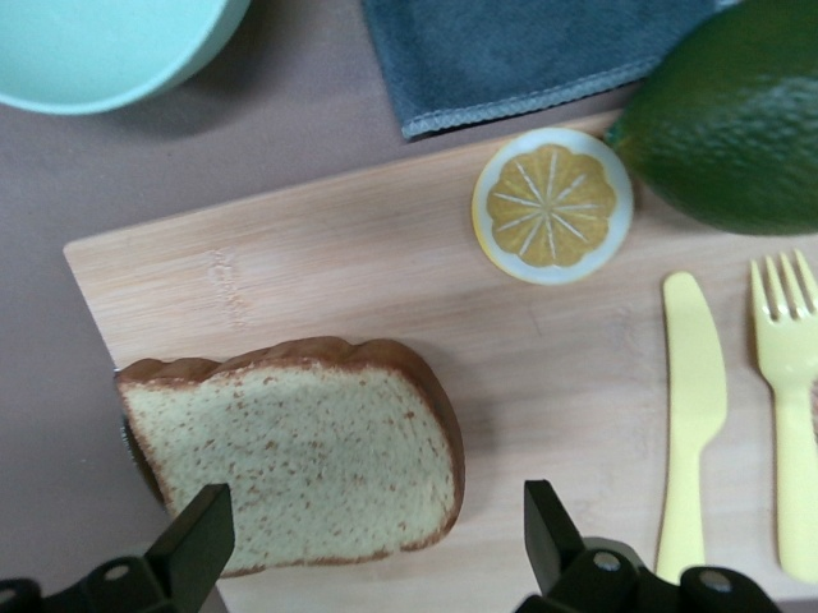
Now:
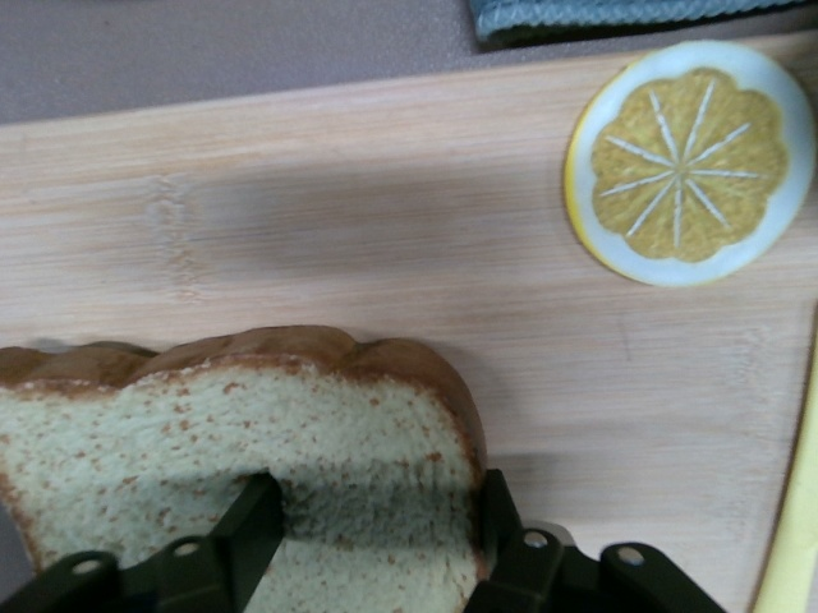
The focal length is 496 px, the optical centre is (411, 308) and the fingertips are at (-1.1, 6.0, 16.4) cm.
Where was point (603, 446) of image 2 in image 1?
[537, 398]
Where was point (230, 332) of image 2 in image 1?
[268, 346]
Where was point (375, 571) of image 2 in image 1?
[382, 497]
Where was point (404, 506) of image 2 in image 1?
[396, 450]
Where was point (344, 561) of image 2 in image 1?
[360, 492]
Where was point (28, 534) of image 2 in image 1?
[160, 475]
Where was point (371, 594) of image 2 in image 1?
[381, 513]
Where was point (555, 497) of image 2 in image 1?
[510, 438]
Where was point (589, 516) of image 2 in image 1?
[536, 450]
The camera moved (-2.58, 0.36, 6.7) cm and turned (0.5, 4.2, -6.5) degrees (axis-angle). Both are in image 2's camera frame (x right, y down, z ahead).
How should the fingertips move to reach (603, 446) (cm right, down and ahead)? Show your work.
Match in image 1: (537, 398)
Lens distortion: small
With the camera's turn undone = (537, 398) rotated by (-0.5, -4.2, 6.5) degrees = (488, 413)
Disparity in x = 488 - 603 = -115 px
Pixels from centre = 488 - 411 = 77 px
Depth = (focal length * move right - pixels from centre * move ahead) / disparity = (496 * (-2.58) - 77 * 6.7) / (-115) = (-1279.68 - 515.9) / (-115) = -1795.58 / (-115) = 15.6 cm
Right of the camera = (x - centre x) * depth / focal length = (603 - 411) * 15.6 / 496 = 6.0 cm
Down from the camera = (y - centre y) * depth / focal length = (446 - 308) * 15.6 / 496 = 4.3 cm
Offset = (right, down, depth) - fingertips = (6.0, 4.3, 15.6) - (-1.1, 6.0, 16.4) = (7.1, -1.7, -0.8) cm
Is that point where the fingertips would close? no
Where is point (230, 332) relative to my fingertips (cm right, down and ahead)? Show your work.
Match in image 1: (268, 346)
Lens distortion: small
With the camera's turn undone = (268, 346) rotated by (-0.5, -4.2, 6.5) degrees = (224, 332)
Disparity in x = 224 - 230 = -6 px, too small to triangulate
Depth by eye ~ 14.8 cm
Right of the camera = (x - centre x) * depth / focal length = (230 - 411) * 14.8 / 496 = -5.4 cm
Down from the camera = (y - centre y) * depth / focal length = (332 - 308) * 14.8 / 496 = 0.7 cm
Offset = (right, down, depth) - fingertips = (-5.4, 0.7, 14.8) - (-1.1, 6.0, 16.4) = (-4.3, -5.3, -1.6) cm
Is that point where the fingertips would close? no
